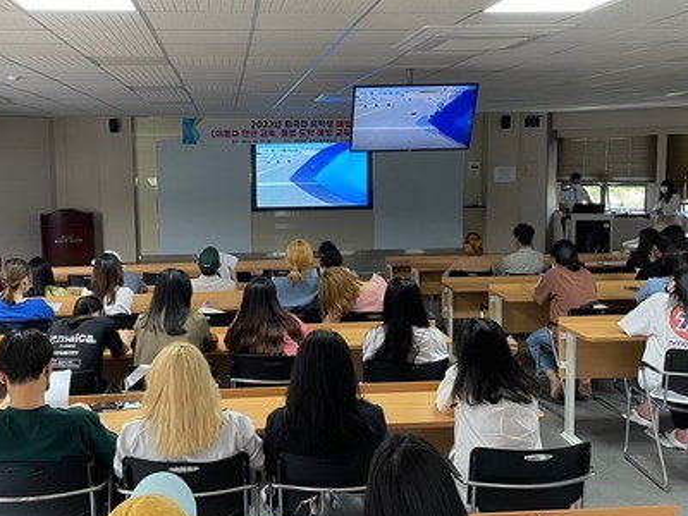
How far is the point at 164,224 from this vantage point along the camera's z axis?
12.5m

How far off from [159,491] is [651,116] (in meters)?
13.3

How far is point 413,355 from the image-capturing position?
422cm

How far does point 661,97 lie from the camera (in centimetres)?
1045

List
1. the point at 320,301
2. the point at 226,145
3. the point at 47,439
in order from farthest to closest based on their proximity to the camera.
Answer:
the point at 226,145, the point at 320,301, the point at 47,439

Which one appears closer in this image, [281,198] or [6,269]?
[6,269]

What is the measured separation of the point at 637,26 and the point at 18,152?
1006cm

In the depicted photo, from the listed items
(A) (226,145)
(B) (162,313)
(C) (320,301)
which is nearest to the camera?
(B) (162,313)

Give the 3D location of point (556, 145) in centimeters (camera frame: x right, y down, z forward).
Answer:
(384, -205, 1391)

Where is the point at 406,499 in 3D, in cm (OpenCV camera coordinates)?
(12, 48, 152)

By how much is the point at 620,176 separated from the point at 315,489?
494 inches

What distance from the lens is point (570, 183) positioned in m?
13.9

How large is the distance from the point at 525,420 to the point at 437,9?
2048 mm

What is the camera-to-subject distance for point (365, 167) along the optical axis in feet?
42.6

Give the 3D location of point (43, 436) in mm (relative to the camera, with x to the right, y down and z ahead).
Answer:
(-1067, 634, 2602)

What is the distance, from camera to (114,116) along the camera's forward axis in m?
11.8

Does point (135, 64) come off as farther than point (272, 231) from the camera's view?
No

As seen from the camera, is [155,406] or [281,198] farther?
[281,198]

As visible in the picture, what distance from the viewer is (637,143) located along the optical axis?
1379 cm

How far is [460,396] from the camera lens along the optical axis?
319 centimetres

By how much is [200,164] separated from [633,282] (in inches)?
297

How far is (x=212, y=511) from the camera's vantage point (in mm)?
2739

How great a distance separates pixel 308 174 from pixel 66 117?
419cm
